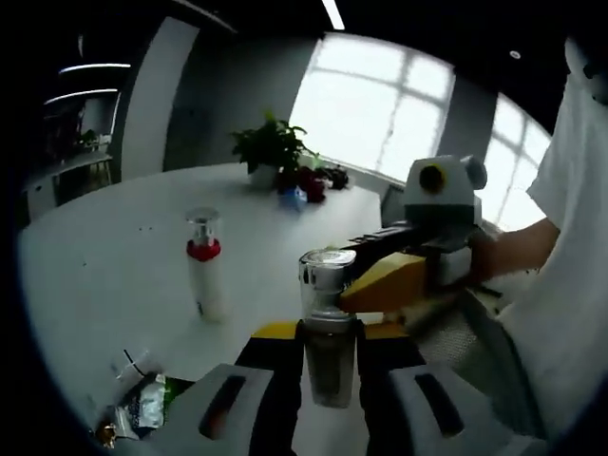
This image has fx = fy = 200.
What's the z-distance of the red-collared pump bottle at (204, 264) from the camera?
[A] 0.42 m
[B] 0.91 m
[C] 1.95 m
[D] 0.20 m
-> D
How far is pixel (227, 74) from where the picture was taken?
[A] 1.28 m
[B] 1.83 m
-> B
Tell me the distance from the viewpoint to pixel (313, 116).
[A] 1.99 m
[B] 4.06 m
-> A
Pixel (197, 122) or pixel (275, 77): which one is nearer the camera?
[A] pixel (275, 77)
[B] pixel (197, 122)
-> A
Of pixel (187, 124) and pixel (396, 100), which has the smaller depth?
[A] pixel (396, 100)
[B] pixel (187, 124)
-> A
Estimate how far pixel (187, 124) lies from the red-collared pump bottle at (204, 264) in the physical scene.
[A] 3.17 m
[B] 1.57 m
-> A
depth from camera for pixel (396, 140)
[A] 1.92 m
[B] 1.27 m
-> A
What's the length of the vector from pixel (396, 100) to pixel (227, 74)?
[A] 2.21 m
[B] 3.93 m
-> A
